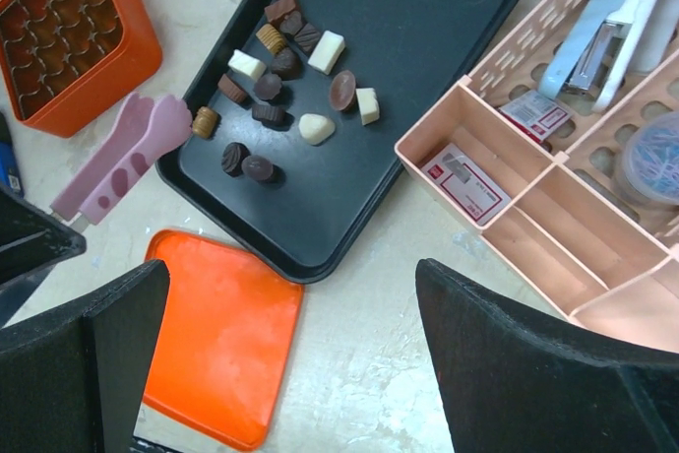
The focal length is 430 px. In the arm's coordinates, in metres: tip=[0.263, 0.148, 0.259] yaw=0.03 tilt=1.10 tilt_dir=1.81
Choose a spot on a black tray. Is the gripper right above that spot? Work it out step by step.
Black tray: at (421, 69)
Spot straight below the gripper: (400, 282)
Error right in the image ≈ 0.028 m
Error up in the image ≈ 0.192 m
Image right, in the arm's axes = (cos(yaw), sin(yaw)) = (cos(0.03), sin(0.03)) = (1.000, 0.030)
Image up, in the arm's axes = (-sin(yaw), cos(yaw)) = (-0.030, 1.000)
Move = error right × image right + error up × image up = 0.028 × (1.000, 0.030) + 0.192 × (-0.030, 1.000) = (0.022, 0.193) m
New position = tip + move = (0.263, 0.148) + (0.022, 0.193) = (0.285, 0.341) m
Length of the move = √(0.022² + 0.193²) = 0.194 m
Lined up (within 0.02 m)? 0.194 ≥ 0.02, so no
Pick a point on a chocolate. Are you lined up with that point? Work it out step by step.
Chocolate: at (269, 85)
Spot straight below the gripper: (400, 282)
Error right in the image ≈ -0.117 m
Error up in the image ≈ 0.195 m
Image right, in the arm's axes = (cos(yaw), sin(yaw)) = (cos(0.03), sin(0.03)) = (1.000, 0.030)
Image up, in the arm's axes = (-sin(yaw), cos(yaw)) = (-0.030, 1.000)
Move = error right × image right + error up × image up = -0.117 × (1.000, 0.030) + 0.195 × (-0.030, 1.000) = (-0.123, 0.191) m
New position = tip + move = (0.263, 0.148) + (-0.123, 0.191) = (0.140, 0.339) m
Length of the move = √((-0.123)² + 0.191²) = 0.227 m
Lined up (within 0.02 m)? 0.227 ≥ 0.02, so no
